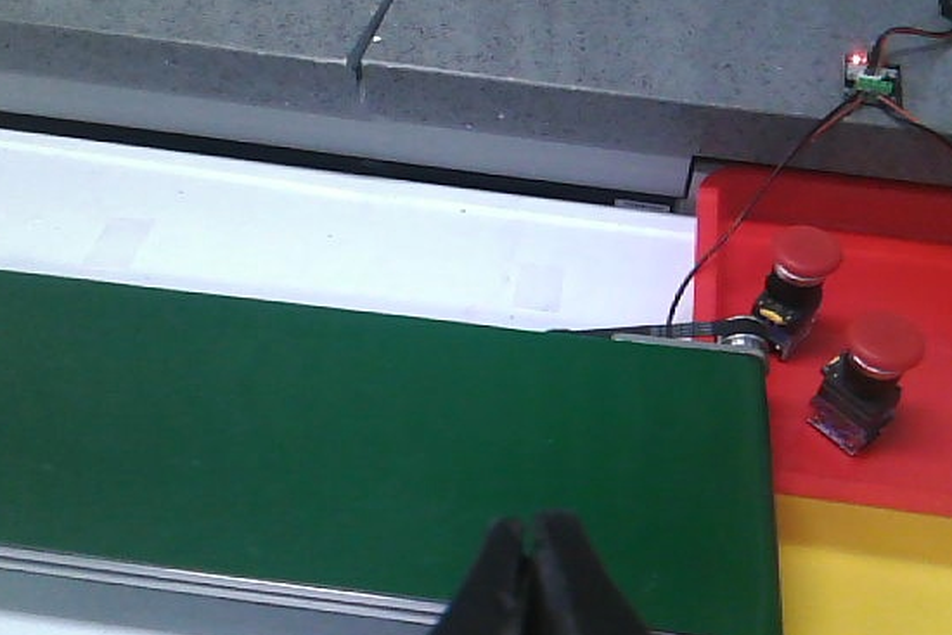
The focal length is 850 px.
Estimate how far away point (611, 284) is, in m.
0.553
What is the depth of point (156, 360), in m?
0.412
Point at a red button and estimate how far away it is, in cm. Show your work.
Pixel: (887, 343)
Endpoints: (860, 319), (910, 369)
Span in pixels = √((910 − 860)² + (369 − 319)²) = 71 px
Physical span ≈ 3.4 cm
Depth = focal length × physical span ÷ span in pixels = 850 × 3.4 ÷ 71 = 40.7 cm
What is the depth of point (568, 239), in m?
0.578
